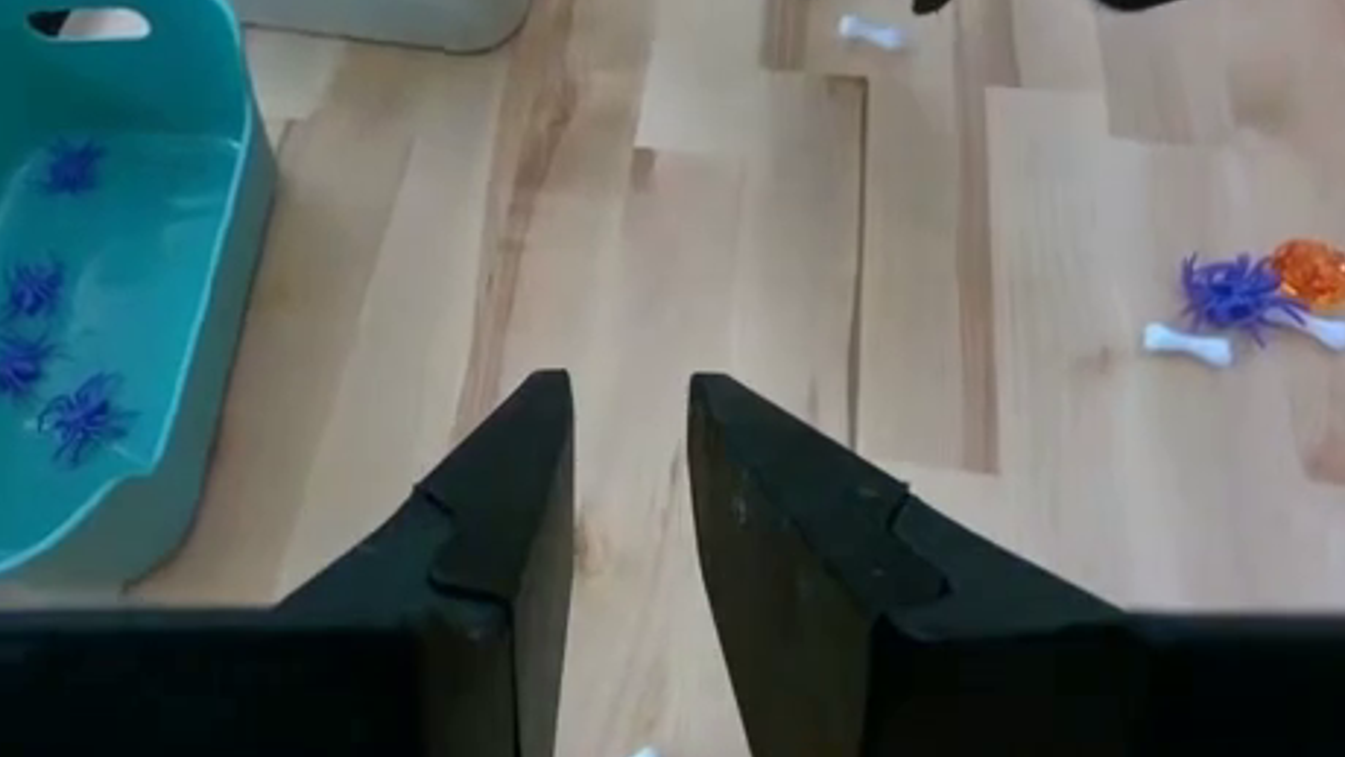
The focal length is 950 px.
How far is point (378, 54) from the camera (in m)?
0.406
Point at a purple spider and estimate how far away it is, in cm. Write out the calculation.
Location: (1229, 287)
Opposite edges: (1242, 255), (1242, 328)
Apparent size = 328 - 255 = 73 px
True size ≈ 2.5 cm
Distance from the camera = focal length · true size / apparent size = 950 · 2.5 / 73 = 32.5 cm
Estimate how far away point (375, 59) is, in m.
0.405
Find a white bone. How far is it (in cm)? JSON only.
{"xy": [1165, 340], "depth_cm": 30.5}
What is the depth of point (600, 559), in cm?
29.4
